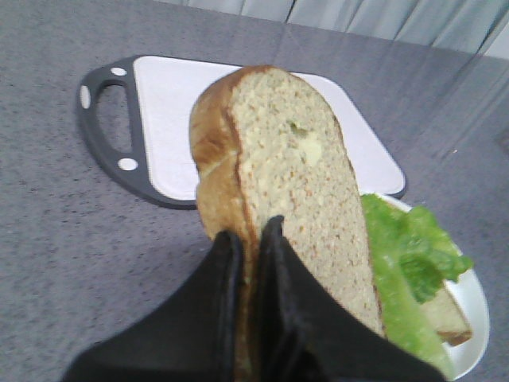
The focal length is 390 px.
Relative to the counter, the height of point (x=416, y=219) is 1.7 inches.
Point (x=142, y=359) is 8.0 inches above the counter.
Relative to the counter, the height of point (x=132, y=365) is 8.0 inches.
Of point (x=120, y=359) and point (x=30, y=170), point (x=120, y=359) is higher.
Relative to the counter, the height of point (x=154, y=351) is 7.9 inches.
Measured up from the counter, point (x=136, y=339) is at 7.8 inches.
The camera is 10.4 inches above the counter.
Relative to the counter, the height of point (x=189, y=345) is 7.9 inches.
